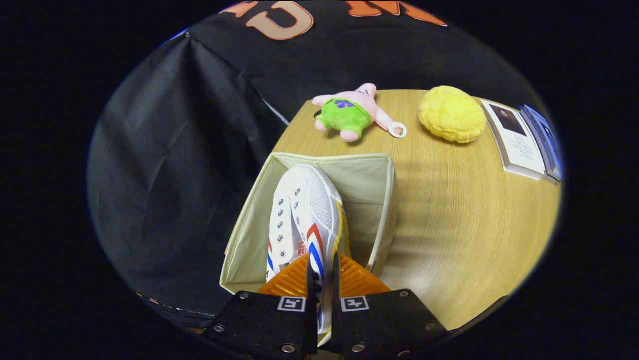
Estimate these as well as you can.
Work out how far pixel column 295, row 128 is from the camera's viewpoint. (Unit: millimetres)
625 millimetres, roughly.
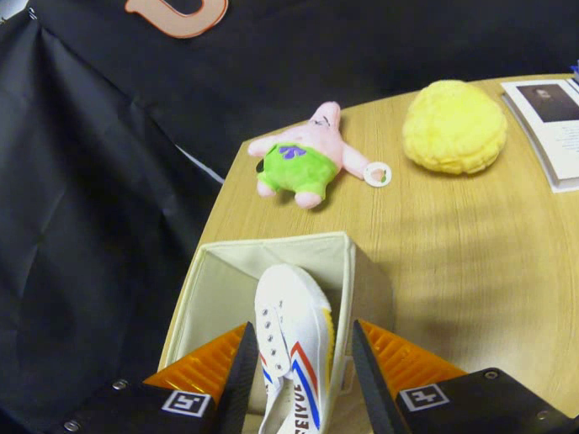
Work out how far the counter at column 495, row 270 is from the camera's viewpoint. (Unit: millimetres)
277 millimetres, roughly.
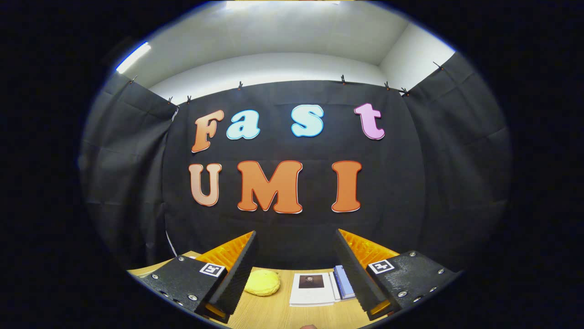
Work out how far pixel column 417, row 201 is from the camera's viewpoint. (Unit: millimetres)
735 millimetres, roughly.
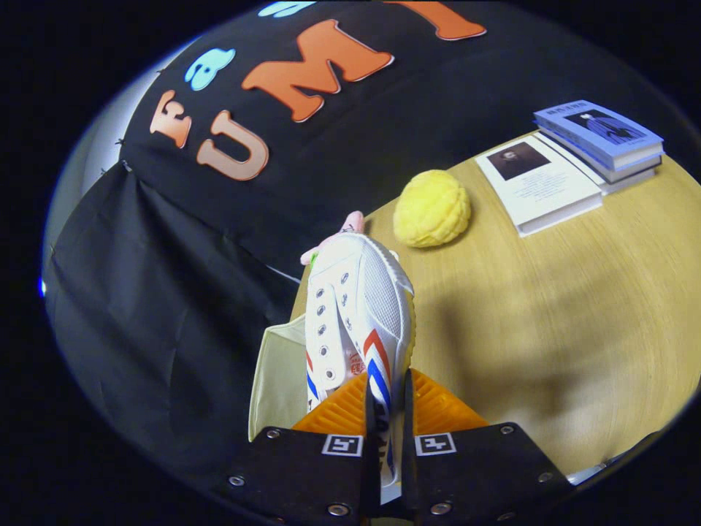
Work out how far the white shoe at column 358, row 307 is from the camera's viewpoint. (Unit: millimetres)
144 millimetres, roughly.
